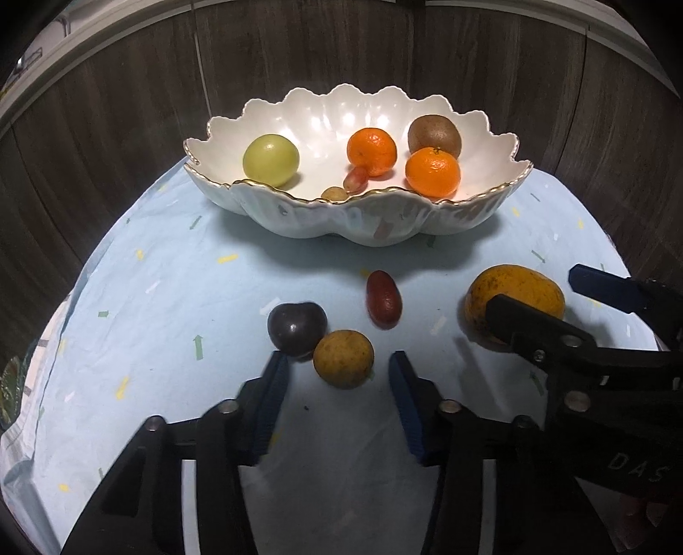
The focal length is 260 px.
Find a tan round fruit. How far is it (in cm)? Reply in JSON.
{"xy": [345, 355], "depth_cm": 10.7}
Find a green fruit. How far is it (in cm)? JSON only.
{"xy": [271, 159], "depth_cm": 18.3}
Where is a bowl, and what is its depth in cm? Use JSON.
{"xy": [389, 212], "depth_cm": 10.7}
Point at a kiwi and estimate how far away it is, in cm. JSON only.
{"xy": [432, 129], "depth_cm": 19.6}
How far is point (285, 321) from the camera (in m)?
0.12
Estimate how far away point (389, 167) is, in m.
0.21
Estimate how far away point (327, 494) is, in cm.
8.7
